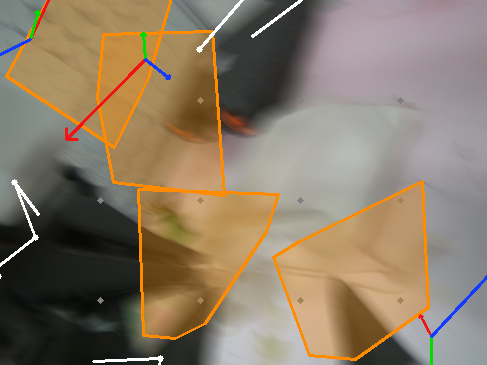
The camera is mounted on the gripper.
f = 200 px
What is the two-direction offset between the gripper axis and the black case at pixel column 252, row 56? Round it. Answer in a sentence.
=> The move is 4 centimeters left and 11 centimeters up.
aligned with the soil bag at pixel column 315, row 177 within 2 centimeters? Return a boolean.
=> False
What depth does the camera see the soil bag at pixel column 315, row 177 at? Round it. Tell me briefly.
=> Somewhere near 21 centimeters.
